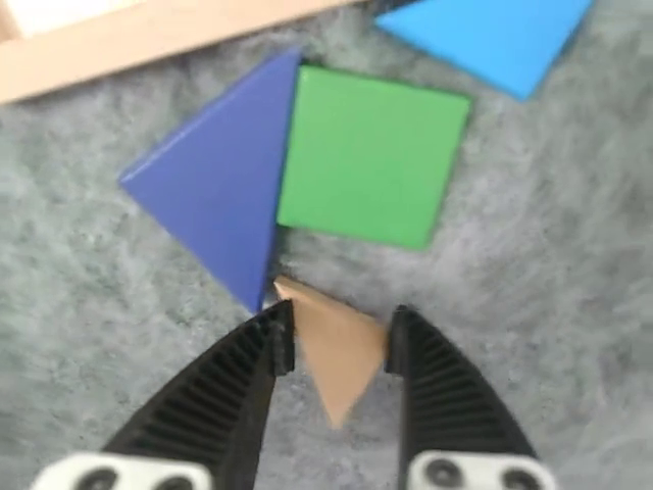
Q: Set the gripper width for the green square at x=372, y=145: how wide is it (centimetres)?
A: Roughly 3.4 cm
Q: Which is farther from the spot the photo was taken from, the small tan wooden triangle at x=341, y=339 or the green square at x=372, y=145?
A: The small tan wooden triangle
